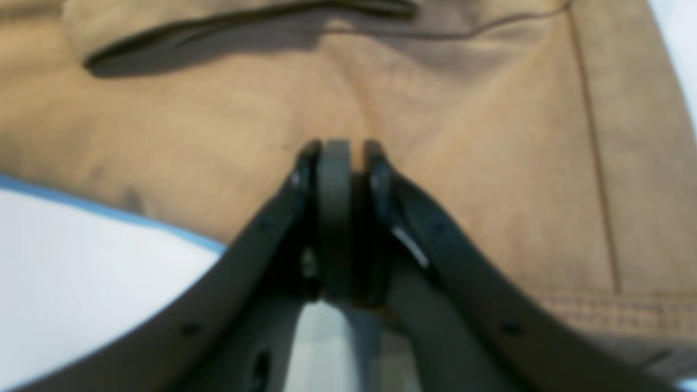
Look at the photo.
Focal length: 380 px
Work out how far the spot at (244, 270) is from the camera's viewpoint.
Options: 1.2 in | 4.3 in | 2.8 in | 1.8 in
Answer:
2.8 in
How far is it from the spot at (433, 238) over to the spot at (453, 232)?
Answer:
0.2 in
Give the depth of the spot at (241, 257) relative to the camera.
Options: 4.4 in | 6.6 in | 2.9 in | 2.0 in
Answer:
2.9 in
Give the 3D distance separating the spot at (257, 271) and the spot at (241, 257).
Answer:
0.2 in
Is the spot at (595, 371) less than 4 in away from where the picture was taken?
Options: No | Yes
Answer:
Yes
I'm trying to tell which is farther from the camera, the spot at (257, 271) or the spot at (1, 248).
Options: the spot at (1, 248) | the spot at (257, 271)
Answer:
the spot at (1, 248)
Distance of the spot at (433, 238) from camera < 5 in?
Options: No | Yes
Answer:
Yes
